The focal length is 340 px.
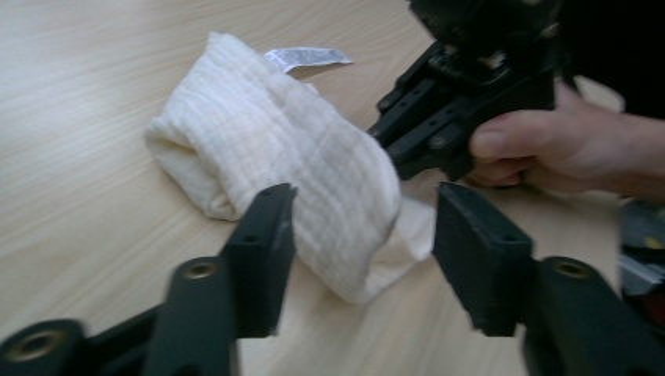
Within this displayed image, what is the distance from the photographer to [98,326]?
0.141 meters

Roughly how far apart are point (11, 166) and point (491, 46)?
0.845 feet

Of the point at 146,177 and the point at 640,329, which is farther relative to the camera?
the point at 146,177

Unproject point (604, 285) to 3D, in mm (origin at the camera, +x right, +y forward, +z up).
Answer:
(49, 61, -18)

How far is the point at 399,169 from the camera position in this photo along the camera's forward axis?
17.9 centimetres

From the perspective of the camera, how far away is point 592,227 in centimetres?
24.4

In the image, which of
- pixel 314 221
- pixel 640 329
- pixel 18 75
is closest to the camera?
pixel 640 329

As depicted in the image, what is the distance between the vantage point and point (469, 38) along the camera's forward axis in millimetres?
163

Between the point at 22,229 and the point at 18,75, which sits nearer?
the point at 22,229

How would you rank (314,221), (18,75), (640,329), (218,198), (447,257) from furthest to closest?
1. (18,75)
2. (218,198)
3. (314,221)
4. (447,257)
5. (640,329)

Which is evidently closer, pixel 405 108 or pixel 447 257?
pixel 447 257

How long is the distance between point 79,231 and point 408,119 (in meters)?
0.179

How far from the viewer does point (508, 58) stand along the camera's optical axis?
16.8 cm

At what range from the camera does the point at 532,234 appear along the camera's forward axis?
8.97 inches

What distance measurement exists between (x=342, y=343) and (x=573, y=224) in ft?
0.635

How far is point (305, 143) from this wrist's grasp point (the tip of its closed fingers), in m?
0.062

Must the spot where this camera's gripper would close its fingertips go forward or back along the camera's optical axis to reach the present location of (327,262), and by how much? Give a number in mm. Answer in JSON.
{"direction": "forward", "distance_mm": 38}

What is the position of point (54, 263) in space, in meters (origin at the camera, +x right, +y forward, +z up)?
(-0.127, 0.154, -0.035)

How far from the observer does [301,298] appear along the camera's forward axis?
0.167m

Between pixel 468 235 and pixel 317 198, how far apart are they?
0.262ft

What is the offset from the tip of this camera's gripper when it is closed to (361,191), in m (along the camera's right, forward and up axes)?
(0.002, 0.028, 0.006)

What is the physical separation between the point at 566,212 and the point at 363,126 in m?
0.164

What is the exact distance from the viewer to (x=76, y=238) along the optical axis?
164 millimetres

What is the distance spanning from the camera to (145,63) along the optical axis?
268 mm

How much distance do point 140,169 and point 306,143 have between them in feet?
0.351

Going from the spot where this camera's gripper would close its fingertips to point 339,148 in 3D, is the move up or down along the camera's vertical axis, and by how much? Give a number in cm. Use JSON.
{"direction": "up", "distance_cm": 2.5}

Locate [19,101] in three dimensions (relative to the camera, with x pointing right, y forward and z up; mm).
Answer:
(-199, 215, 55)
